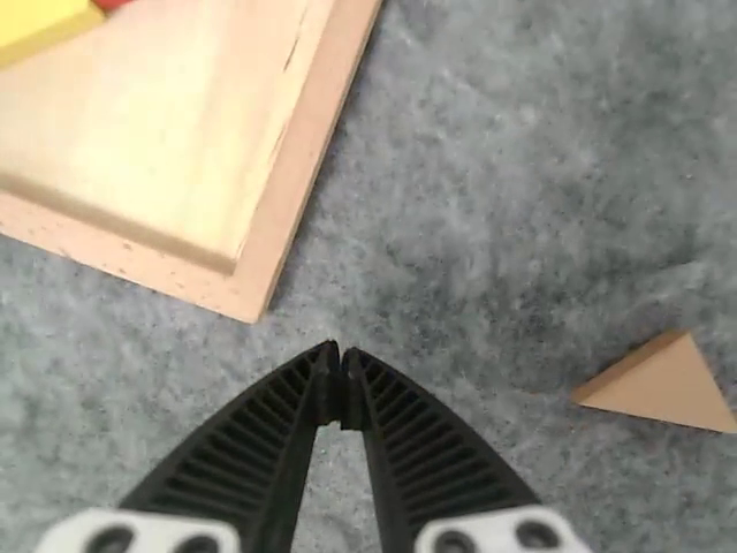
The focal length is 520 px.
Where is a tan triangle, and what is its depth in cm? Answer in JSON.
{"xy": [662, 384], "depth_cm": 13.6}
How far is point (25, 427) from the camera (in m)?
0.140
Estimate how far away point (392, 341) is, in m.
0.142
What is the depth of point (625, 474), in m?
0.146
